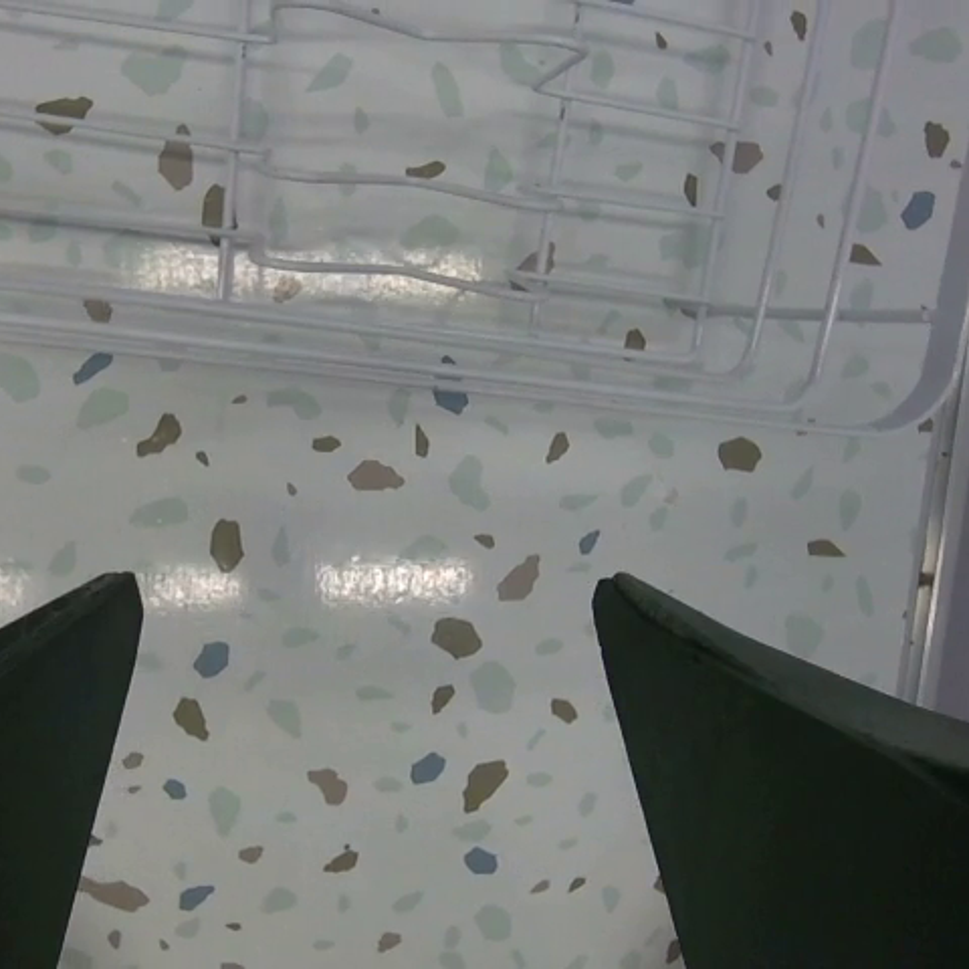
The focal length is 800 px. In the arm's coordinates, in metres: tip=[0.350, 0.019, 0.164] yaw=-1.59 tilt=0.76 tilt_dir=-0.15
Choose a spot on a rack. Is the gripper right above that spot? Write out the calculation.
Rack: at (428, 303)
Going straight down, the gripper lands at: (319, 493)
Gap right in the image ≈ 0.041 m
Gap up in the image ≈ 0.070 m
Image right, in the arm's axes = (cos(yaw), sin(yaw)) = (cos(-1.59), sin(-1.59)) = (-0.019, -1.000)
Image up, in the arm's axes = (-sin(yaw), cos(yaw)) = (1.000, -0.019)
Move = gap right × image right + gap up × image up = 0.041 × (-0.019, -1.000) + 0.070 × (1.000, -0.019) = (0.069, -0.042) m
Target = tip + move = (0.350, 0.019) + (0.069, -0.042) = (0.419, -0.023) m
Length of the move = √(0.069² + (-0.042)²) = 0.081 m
Lined up (within 0.02 m)? 0.081 ≥ 0.02, so no
